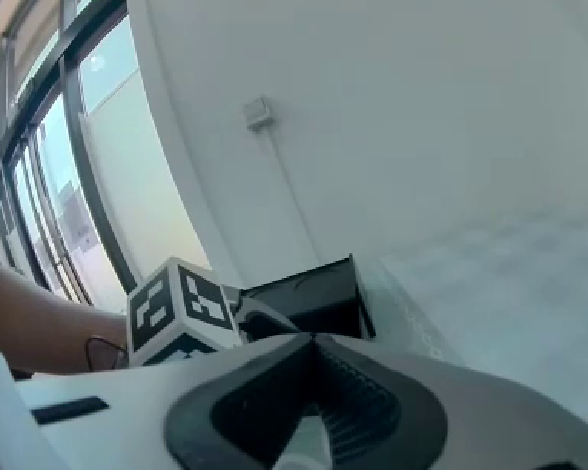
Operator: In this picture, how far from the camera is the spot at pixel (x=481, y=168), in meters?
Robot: 0.581 meters
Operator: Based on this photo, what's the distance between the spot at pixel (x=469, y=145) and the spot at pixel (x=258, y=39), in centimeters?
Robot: 76.1 centimeters
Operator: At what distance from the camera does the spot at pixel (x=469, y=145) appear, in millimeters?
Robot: 572 millimeters
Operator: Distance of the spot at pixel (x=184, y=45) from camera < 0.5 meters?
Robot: no
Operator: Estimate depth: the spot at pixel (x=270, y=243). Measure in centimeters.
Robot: 79.1 centimeters
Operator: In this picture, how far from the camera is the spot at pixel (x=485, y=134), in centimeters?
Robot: 55.0 centimeters
